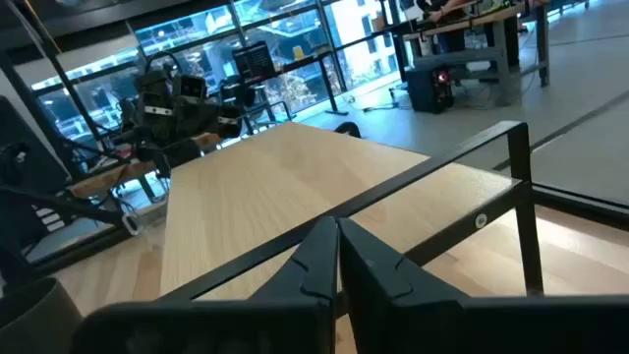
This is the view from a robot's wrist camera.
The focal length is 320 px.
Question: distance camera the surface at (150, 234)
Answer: 2.2 feet

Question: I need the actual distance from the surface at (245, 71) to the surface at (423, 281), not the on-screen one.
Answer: 15.5 feet

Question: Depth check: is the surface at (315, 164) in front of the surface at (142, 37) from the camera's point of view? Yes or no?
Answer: yes

